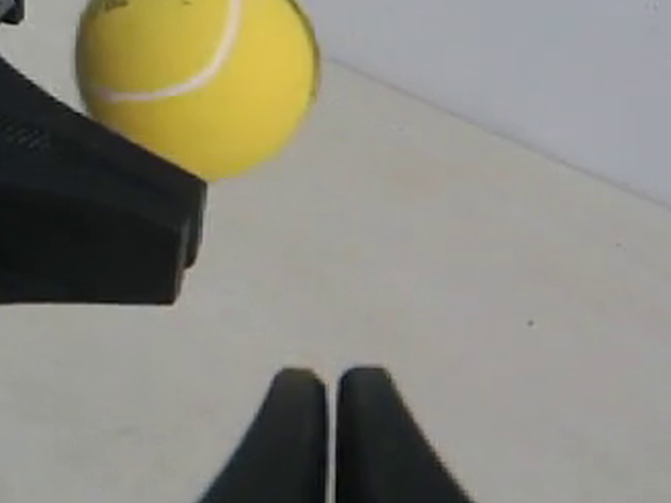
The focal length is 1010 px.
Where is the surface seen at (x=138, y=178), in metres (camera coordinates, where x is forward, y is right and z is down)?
(0.172, -0.034, -0.012)

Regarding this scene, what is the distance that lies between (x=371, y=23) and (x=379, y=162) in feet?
0.371

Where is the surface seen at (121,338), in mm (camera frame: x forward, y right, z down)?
(459, -96, 39)

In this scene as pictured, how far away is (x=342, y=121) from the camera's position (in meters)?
0.641

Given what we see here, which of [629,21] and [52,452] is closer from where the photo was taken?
[52,452]

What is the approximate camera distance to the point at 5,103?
0.175 meters

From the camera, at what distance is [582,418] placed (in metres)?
0.419

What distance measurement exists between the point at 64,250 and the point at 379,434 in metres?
0.092

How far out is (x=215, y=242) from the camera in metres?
0.523

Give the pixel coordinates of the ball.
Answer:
(195, 58)

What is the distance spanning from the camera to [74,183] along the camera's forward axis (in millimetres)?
169

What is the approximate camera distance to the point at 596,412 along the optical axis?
421 mm

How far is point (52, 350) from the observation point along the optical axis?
0.452 metres

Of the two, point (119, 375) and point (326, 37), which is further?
point (326, 37)

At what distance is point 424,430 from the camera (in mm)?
411

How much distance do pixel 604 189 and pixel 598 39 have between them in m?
0.087

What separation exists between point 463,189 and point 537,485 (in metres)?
0.220

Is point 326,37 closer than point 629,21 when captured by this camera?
No
